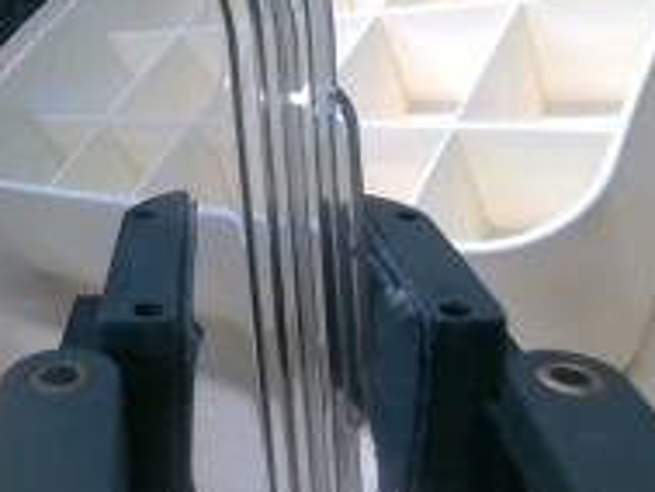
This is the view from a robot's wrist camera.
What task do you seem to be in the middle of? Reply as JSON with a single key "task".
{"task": "handling a clear, ridged object with the gripper beside a divided container, perhaps to pick it up or put it down"}
Given the compartment tray located at (514,57) and the point at (313,209), return the one farther from the camera. Tell me briefly.
I'd go with the compartment tray located at (514,57).
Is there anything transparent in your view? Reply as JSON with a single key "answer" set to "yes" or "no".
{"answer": "yes"}
Distance, the compartment tray located at (514,57) to the point at (313,209)? Tell me briefly.
~19.7 centimetres
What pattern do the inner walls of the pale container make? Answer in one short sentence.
They cross to form a grid of open cells.
